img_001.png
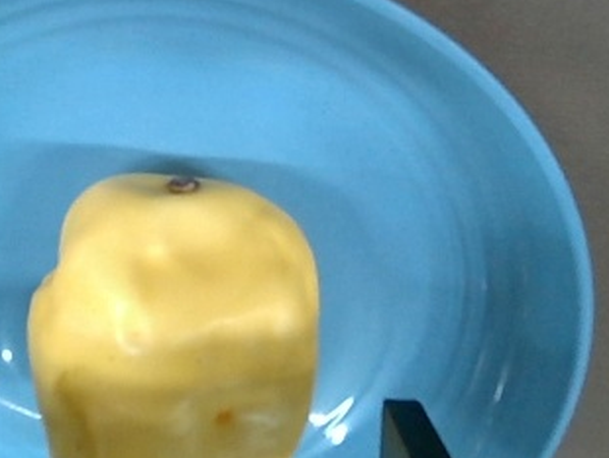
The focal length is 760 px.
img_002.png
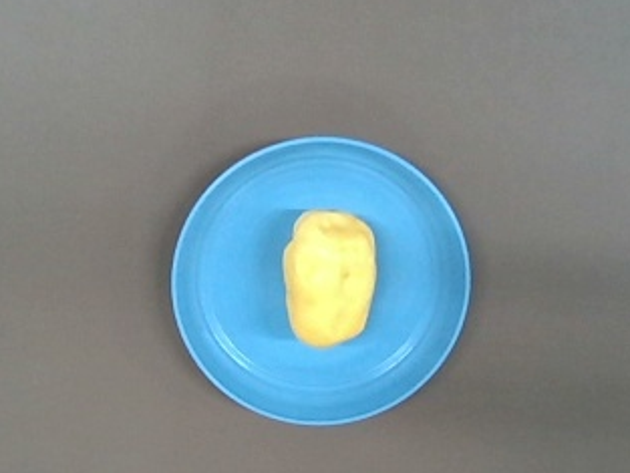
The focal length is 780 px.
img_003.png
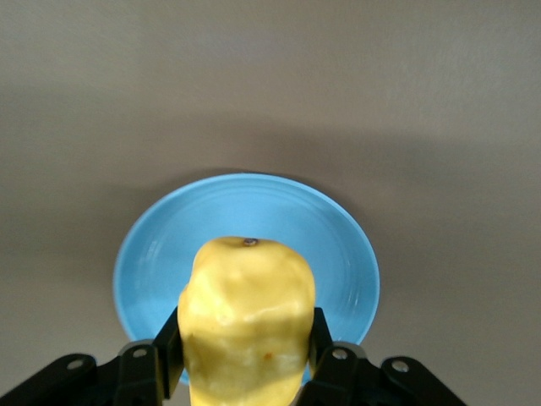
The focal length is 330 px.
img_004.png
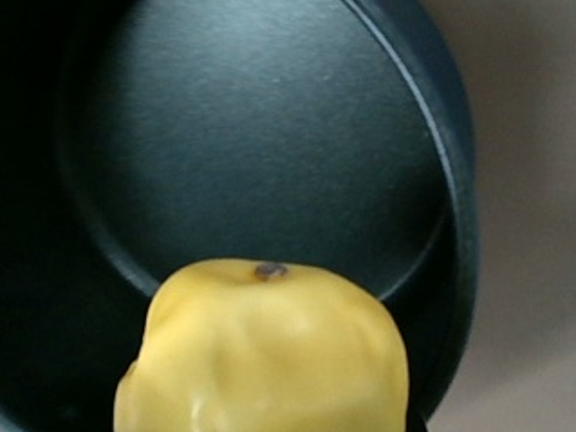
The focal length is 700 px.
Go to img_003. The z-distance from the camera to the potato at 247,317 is 115 mm.
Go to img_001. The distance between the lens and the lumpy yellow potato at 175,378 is 136 mm.
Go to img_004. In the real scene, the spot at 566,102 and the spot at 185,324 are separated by 145 mm, point to point.
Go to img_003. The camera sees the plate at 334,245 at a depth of 246 mm.
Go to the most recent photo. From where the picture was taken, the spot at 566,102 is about 210 mm away.
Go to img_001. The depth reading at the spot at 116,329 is 132 mm.
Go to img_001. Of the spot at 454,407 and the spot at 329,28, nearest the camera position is the spot at 329,28.
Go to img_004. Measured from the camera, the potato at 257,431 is 116 mm away.
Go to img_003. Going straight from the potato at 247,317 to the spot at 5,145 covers 221 mm.
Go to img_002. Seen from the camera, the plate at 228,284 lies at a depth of 528 mm.
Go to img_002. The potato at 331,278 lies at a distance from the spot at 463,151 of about 129 mm.
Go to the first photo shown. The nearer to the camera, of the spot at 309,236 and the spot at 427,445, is the spot at 427,445.
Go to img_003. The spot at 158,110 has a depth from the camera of 219 mm.
